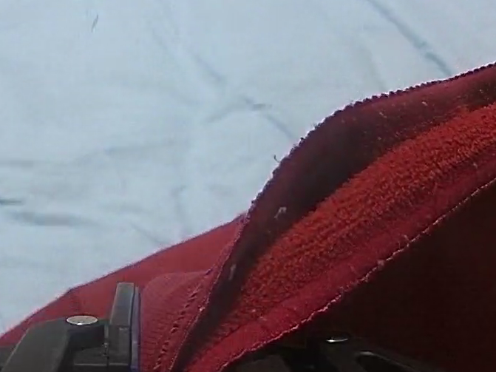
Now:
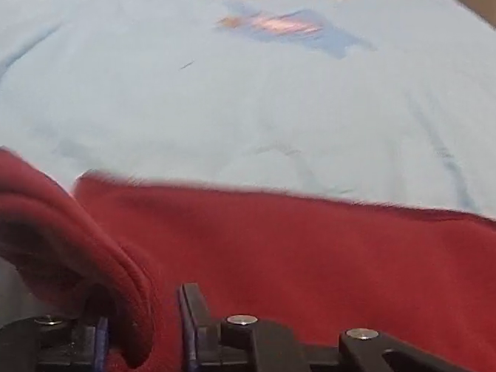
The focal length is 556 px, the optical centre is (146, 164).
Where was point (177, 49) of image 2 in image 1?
[77, 3]
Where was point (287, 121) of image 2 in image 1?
[236, 59]
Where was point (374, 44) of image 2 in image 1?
out of view
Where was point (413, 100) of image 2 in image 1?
out of view
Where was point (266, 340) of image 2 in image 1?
on the gripper
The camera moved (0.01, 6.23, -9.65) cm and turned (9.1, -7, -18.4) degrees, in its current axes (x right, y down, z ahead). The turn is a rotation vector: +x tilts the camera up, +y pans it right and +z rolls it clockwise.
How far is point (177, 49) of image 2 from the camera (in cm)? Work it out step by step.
Same point in image 1: (77, 3)
Lens distortion: too large to triangulate
Depth ≈ 69.7 cm
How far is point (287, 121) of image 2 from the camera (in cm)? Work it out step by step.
Same point in image 1: (236, 59)
Lens distortion: small
Without the rotation = (236, 59) rotated by (-9.1, 7, 18.4) degrees = (320, 190)
Disparity in y = 190 - 121 = 69 px
Pixels from centre = 190 - 164 = 26 px
Depth = (focal length * move down - pixels from centre * move ahead) / disparity = (556 * 6.23 - 26 * (-9.65)) / 69 = (3463.88 - (-250.9)) / 69 = 3714.78 / 69 = 53.8 cm
